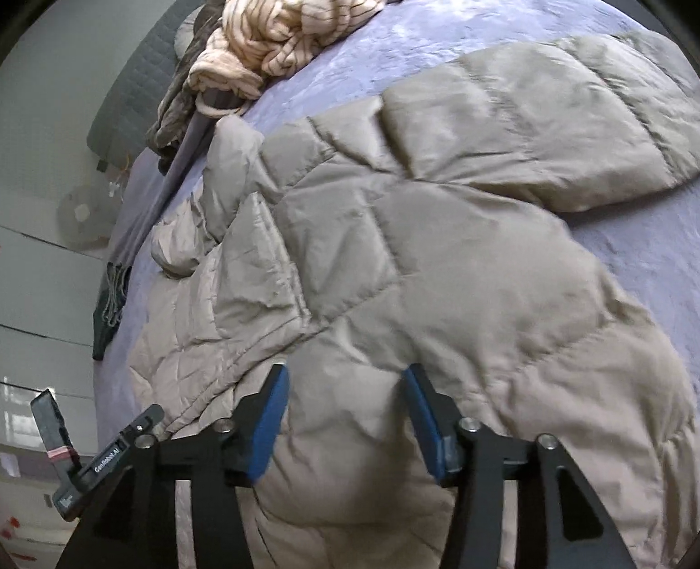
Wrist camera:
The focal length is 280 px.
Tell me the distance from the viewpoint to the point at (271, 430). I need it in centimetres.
8.5 centimetres
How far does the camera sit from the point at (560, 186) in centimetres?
9.7 centimetres
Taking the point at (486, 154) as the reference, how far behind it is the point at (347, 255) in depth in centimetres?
3.5 centimetres
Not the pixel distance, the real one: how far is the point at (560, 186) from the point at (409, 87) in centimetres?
12.5 centimetres
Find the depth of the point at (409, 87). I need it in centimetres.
16.0 centimetres
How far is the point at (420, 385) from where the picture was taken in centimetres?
9.8 centimetres
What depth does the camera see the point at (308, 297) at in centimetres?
16.6 centimetres
